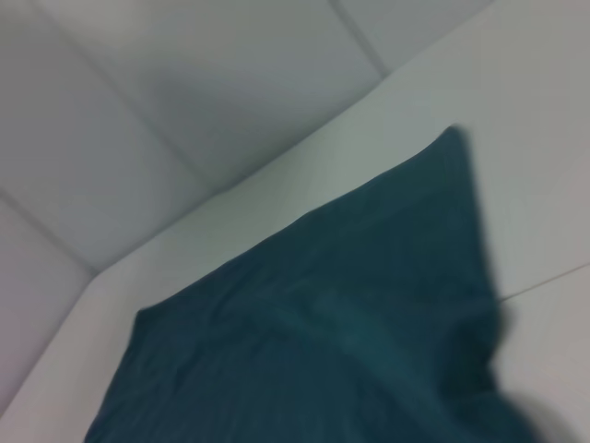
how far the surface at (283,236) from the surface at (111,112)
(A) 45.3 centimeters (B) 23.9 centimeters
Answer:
A
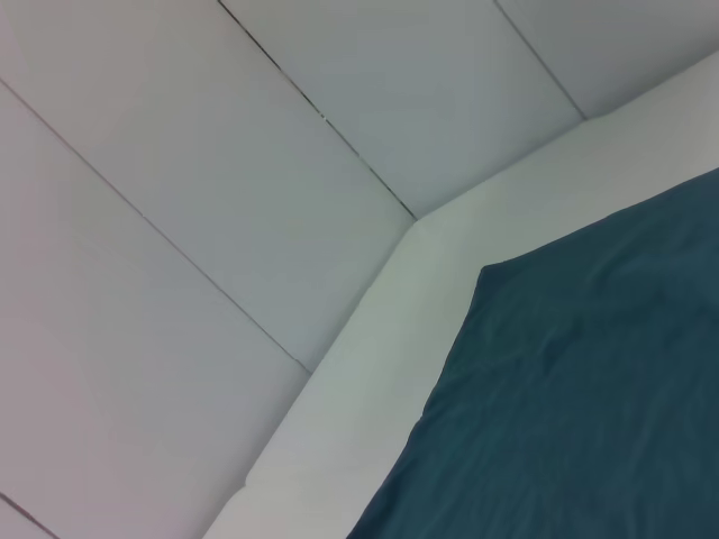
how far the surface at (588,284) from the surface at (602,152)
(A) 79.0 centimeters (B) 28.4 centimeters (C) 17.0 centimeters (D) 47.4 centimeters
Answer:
B
